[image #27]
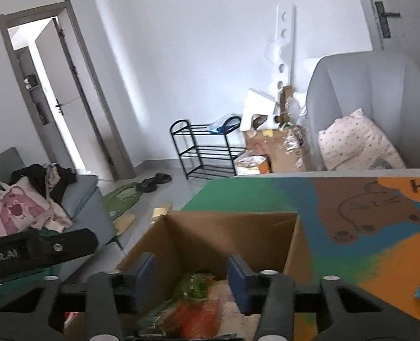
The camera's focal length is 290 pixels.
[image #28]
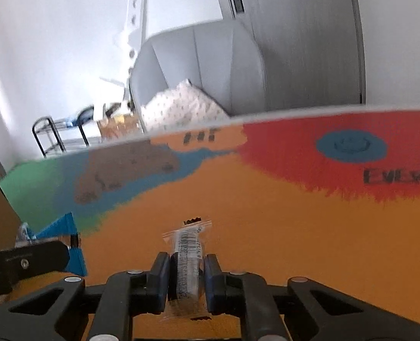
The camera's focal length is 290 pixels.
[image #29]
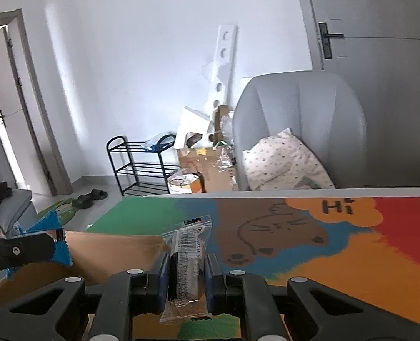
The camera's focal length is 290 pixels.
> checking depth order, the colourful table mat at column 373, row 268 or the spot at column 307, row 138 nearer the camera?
The colourful table mat at column 373, row 268
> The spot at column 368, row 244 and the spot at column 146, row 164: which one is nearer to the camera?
The spot at column 368, row 244
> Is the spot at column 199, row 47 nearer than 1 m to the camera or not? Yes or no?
No
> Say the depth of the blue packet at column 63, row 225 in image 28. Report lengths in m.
Roughly 0.17 m
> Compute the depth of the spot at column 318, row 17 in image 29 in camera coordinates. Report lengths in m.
Roughly 1.50 m
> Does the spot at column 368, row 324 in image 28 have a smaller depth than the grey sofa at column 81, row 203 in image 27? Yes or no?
Yes
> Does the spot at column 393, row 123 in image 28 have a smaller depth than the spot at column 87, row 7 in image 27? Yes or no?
Yes
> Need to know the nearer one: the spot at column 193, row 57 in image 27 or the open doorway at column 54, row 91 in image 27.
The spot at column 193, row 57 in image 27
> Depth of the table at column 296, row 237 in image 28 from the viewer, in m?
Roughly 0.22 m
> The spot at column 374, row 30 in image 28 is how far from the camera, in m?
Roughly 1.30 m
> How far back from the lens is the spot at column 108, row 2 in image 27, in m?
Roughly 2.25 m
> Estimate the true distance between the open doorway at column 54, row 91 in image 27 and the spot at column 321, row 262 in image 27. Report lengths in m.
Roughly 3.44 m
